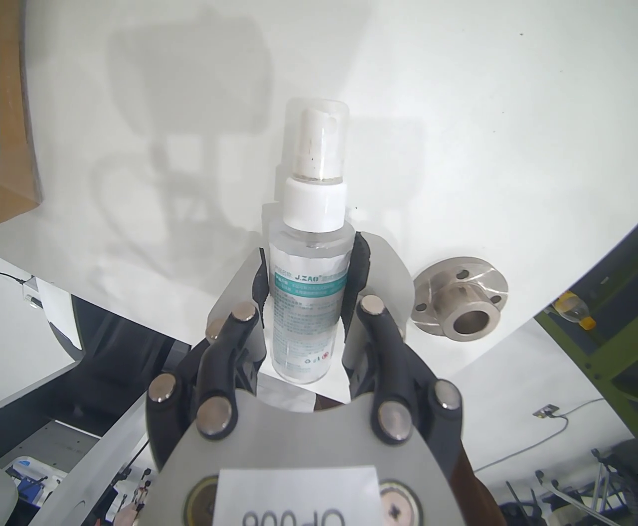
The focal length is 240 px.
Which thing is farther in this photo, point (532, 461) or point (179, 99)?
point (532, 461)

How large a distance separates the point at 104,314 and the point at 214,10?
777mm

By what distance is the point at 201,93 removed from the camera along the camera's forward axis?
0.105m

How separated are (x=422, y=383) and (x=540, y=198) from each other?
116 millimetres

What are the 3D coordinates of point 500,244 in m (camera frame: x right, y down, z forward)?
(0.106, -0.005, 0.127)

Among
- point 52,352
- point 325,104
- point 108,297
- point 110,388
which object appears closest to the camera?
point 325,104

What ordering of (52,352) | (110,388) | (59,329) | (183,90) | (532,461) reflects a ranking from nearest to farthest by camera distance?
(183,90) < (110,388) < (59,329) < (52,352) < (532,461)

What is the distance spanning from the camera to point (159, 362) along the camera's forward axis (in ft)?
2.090

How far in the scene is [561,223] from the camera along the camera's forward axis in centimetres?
11.8

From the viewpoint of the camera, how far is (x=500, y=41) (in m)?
0.085

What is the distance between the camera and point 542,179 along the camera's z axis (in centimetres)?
10.8

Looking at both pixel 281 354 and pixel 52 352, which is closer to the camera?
pixel 281 354

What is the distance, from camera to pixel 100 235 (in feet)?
0.489

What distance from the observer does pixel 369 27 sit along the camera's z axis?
0.288ft

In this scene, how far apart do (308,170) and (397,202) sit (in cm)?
5.9

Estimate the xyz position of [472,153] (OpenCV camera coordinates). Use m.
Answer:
(0.076, -0.047, 0.106)

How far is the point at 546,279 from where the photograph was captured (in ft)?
0.440

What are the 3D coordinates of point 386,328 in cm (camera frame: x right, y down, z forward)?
(2.4, 2.3, 7.5)

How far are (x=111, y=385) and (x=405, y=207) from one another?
2.500 feet

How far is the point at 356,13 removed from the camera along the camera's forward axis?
86 millimetres

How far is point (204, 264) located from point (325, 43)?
13.2cm

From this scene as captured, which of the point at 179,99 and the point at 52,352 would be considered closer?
the point at 179,99

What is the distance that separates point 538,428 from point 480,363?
91.9 cm
